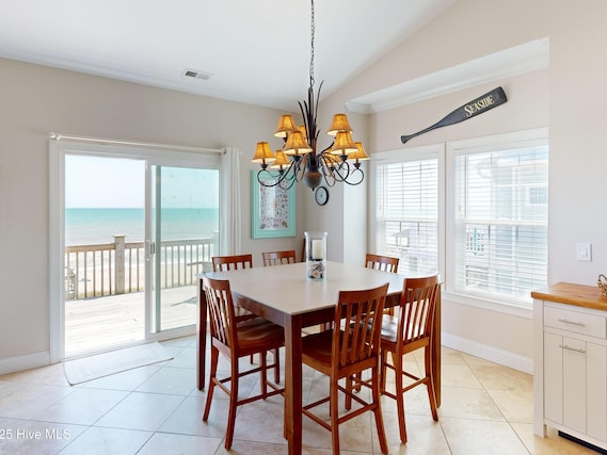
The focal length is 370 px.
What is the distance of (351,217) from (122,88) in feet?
9.40

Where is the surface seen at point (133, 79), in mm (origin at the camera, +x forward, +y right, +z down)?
(3809, -1718, -1505)

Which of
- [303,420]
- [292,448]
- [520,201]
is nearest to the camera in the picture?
[292,448]

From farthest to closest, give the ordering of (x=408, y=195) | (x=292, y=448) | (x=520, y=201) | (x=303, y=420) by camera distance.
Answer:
(x=408, y=195)
(x=520, y=201)
(x=303, y=420)
(x=292, y=448)

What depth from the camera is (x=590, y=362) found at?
2.08 meters

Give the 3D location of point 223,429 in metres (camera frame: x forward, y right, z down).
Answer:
(2.46, -0.53, 1.34)

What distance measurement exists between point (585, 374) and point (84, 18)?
4.25m

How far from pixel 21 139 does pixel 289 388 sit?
3201 millimetres

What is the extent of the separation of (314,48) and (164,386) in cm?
342

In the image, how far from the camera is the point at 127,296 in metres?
5.99

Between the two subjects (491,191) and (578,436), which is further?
(491,191)

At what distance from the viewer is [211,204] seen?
14.7 ft

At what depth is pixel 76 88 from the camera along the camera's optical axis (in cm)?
356

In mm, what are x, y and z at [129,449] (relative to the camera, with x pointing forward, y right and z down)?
(2282, -1055, 1349)

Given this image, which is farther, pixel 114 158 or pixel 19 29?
pixel 114 158

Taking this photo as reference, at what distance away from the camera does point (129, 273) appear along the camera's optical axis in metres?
6.20

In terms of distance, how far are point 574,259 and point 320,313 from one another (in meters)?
1.86

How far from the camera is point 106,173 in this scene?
22.3 ft

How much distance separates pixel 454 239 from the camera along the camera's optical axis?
12.5ft

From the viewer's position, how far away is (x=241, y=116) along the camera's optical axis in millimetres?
4576

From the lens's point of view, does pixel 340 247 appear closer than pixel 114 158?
No

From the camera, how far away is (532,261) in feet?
10.6

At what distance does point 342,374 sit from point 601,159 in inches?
86.4
